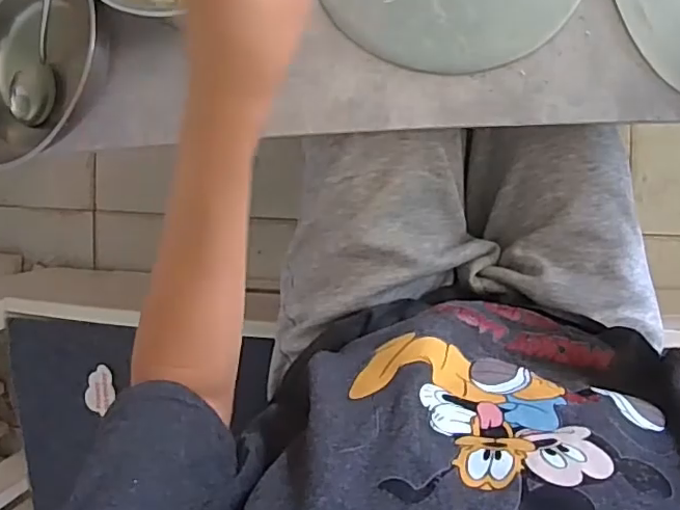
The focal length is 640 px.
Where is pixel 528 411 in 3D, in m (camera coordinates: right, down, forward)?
(0.092, 0.078, 0.299)

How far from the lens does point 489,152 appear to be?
19.14 inches

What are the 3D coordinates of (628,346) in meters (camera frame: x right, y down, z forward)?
(0.179, 0.059, 0.369)

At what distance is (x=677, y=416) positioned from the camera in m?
0.297

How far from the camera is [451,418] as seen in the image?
289mm

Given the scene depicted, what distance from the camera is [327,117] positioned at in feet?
1.348

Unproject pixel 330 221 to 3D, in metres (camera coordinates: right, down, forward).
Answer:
(-0.007, -0.024, 0.463)

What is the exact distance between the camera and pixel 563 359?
372 mm

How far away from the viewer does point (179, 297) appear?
33.3 cm

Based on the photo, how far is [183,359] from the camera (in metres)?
0.348

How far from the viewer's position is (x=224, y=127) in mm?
289

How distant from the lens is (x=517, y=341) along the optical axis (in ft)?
1.245
